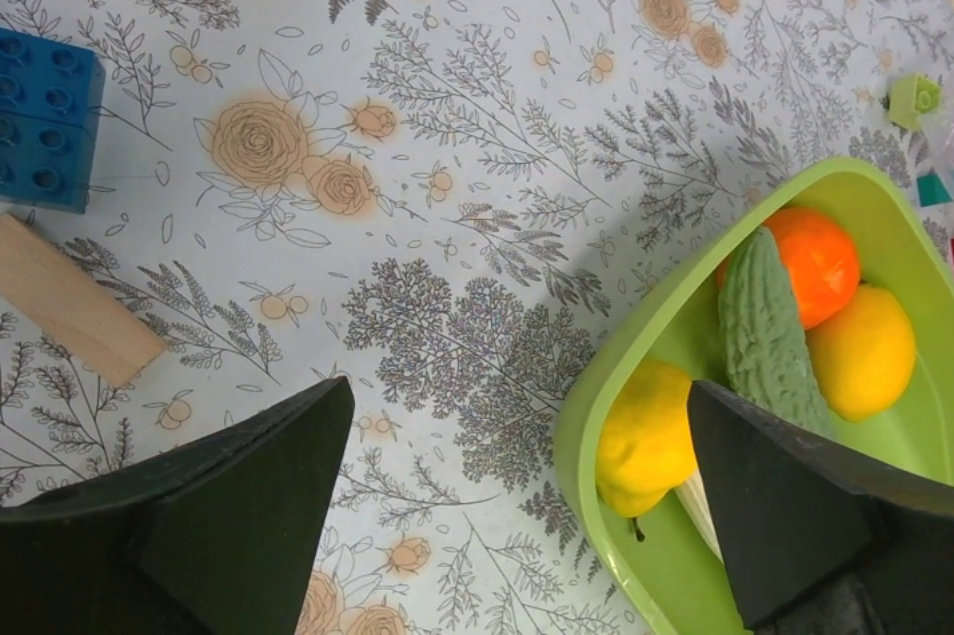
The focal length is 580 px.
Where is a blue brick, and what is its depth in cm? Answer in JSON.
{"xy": [30, 154], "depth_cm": 21.9}
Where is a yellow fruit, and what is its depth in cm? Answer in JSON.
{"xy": [862, 342], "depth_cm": 35.2}
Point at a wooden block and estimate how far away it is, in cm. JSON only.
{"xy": [10, 258], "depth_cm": 21.8}
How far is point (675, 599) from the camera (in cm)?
34.6
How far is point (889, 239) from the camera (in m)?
0.350
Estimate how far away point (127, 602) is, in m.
0.068
